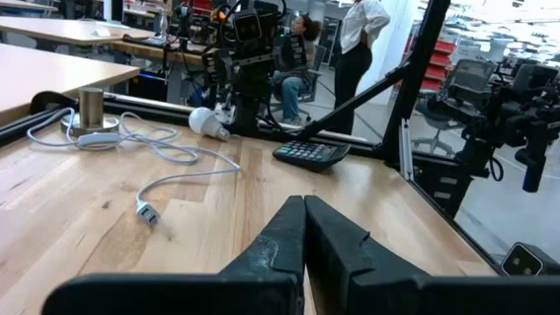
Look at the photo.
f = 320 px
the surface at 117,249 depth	333 millimeters.
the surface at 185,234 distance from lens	380 millimeters.
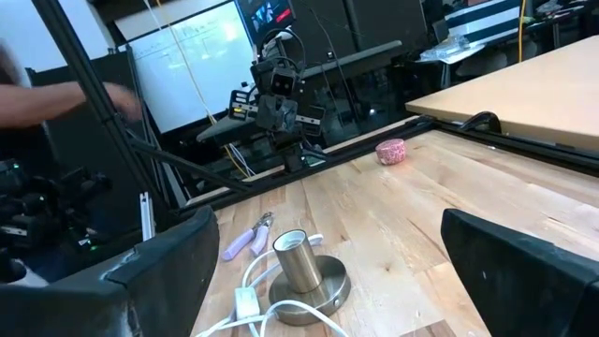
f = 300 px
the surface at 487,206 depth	406 millimeters.
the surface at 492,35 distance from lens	2344 millimeters.
